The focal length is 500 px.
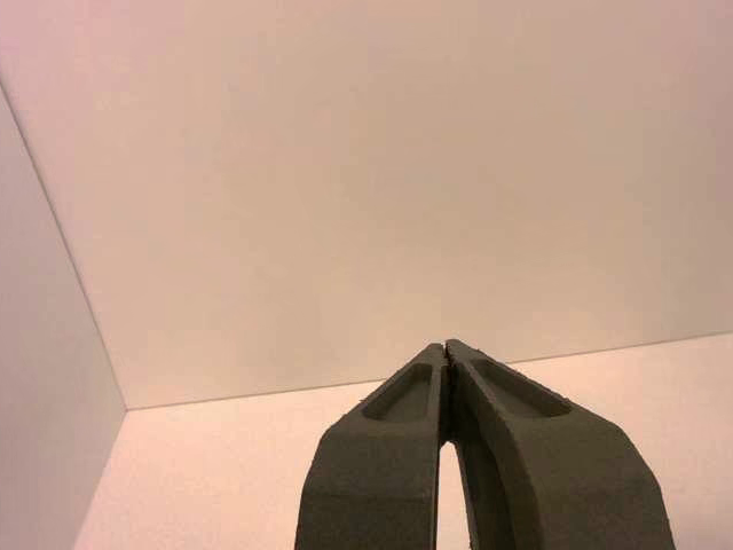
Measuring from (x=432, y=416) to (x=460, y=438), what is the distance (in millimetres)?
33

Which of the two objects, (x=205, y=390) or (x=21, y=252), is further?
(x=205, y=390)

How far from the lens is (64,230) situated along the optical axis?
0.573 metres

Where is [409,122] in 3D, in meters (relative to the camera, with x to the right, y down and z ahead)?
(0.049, -0.170, 0.548)

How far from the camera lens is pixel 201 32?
486mm

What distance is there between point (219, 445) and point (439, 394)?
2.005 ft

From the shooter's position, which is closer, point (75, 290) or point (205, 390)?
point (75, 290)

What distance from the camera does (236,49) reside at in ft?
1.627

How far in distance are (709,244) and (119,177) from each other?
77.7cm

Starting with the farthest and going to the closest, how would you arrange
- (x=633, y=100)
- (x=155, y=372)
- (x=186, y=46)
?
(x=155, y=372) > (x=633, y=100) > (x=186, y=46)

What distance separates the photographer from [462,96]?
0.540 meters

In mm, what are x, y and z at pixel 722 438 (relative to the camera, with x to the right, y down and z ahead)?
(467, 215, 606)

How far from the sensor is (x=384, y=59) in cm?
51.2

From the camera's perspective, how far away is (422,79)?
526 mm

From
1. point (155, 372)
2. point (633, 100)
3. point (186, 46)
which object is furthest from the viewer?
point (155, 372)

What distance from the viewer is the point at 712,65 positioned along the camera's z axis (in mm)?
550

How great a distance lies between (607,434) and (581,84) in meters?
0.566

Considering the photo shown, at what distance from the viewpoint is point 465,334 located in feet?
2.330

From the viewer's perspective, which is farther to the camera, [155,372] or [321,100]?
[155,372]

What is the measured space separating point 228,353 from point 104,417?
0.163 meters

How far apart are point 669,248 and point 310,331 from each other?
1.715ft

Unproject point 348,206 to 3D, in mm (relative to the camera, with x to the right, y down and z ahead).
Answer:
(-19, -80, 592)

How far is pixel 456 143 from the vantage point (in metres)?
0.566
